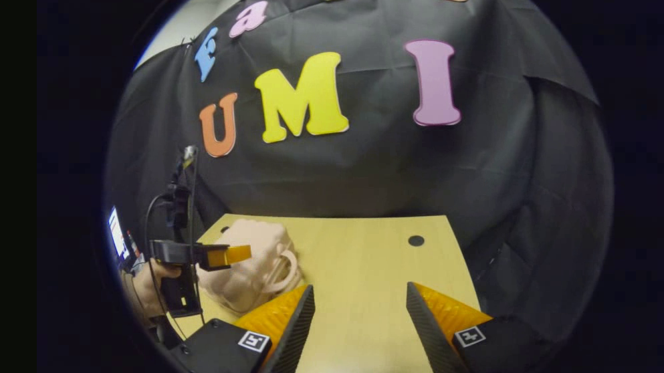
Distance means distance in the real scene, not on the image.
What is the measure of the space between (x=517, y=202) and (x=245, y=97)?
121.9 centimetres

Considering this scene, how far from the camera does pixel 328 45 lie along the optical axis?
2.015 feet

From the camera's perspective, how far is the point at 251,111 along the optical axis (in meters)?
0.808

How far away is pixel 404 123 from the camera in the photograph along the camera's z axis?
66.8cm

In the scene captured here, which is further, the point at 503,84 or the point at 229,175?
the point at 229,175

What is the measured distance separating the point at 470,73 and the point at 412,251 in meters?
0.705

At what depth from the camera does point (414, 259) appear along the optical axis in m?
0.583

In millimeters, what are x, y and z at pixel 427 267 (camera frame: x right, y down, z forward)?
(268, 255, 539)

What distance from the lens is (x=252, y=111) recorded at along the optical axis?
806 millimetres

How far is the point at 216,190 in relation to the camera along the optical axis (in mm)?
1023

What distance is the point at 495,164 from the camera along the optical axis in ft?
2.104

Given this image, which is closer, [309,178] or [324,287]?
[324,287]

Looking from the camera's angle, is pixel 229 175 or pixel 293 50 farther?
pixel 229 175

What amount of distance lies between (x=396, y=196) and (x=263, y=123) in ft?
2.004

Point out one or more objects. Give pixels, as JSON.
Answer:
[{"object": "suitcase", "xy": [257, 264]}]

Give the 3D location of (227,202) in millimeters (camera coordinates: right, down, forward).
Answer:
(-540, 79, 1033)

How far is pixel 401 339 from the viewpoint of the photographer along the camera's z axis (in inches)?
13.25

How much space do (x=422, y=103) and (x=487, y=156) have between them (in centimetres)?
31.7
